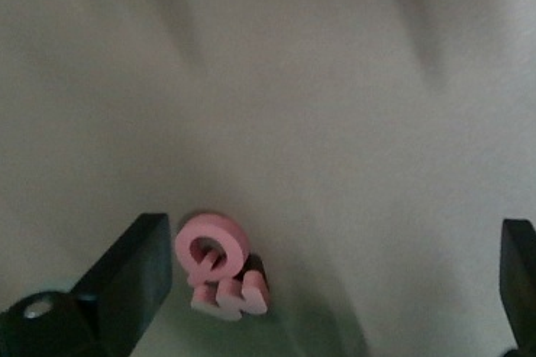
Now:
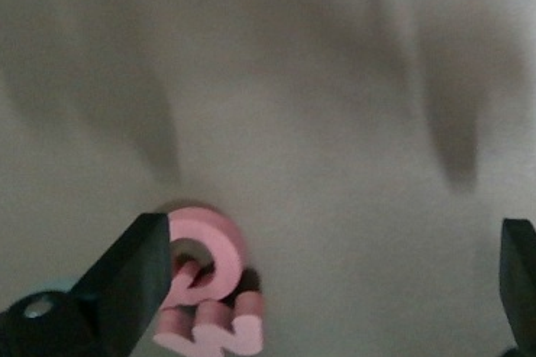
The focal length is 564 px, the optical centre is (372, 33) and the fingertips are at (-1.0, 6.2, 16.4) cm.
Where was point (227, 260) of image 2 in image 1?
[234, 251]
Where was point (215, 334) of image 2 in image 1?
[232, 301]
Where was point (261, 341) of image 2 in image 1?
[265, 304]
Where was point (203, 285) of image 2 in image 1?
[220, 267]
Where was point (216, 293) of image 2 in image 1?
[230, 272]
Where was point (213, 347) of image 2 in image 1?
[233, 310]
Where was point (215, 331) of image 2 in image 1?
[232, 299]
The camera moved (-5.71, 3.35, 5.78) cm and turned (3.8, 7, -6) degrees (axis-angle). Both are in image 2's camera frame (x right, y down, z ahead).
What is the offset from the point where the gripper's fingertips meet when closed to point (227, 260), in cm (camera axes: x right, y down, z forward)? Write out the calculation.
Match in image 1: (234, 251)
Lens distortion: small
Without the rotation = (234, 251) rotated by (-3.8, -7, 6) degrees = (127, 285)
Disparity in x = 127 - 227 = -100 px
Pixels from centre = 127 - 372 = -245 px
Depth = (focal length * move right - pixels from centre * move ahead) / disparity = (564 * (-5.71) - (-245) * 5.78) / (-100) = (-3220.44 - (-1416.1)) / (-100) = -1804.34 / (-100) = 18.0 cm
Right of the camera = (x - centre x) * depth / focal length = (227 - 372) * 18.0 / 564 = -4.6 cm
Down from the camera = (y - centre y) * depth / focal length = (260 - 33) * 18.0 / 564 = 7.2 cm
Offset = (right, down, depth) - fingertips = (-4.6, 7.2, 18.0) - (-1.0, 6.2, 16.4) = (-3.6, 1.0, 1.6) cm
Would closing now pinch that exact spot? maybe
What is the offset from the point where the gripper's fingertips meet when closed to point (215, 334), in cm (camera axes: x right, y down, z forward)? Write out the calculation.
Match in image 1: (232, 301)
Lens distortion: small
Without the rotation = (232, 301) rotated by (-3.8, -7, 6) degrees = (118, 340)
Disparity in x = 118 - 215 = -97 px
Pixels from centre = 118 - 372 = -254 px
Depth = (focal length * move right - pixels from centre * move ahead) / disparity = (564 * (-5.71) - (-254) * 5.78) / (-97) = (-3220.44 - (-1468.12)) / (-97) = -1752.32 / (-97) = 18.1 cm
Right of the camera = (x - centre x) * depth / focal length = (215 - 372) * 18.1 / 564 = -5.0 cm
Down from the camera = (y - centre y) * depth / focal length = (334 - 33) * 18.1 / 564 = 9.7 cm
Offset = (right, down, depth) - fingertips = (-5.0, 9.7, 18.1) - (-1.0, 6.2, 16.4) = (-4.0, 3.5, 1.7) cm
Would closing now pinch that exact spot? no
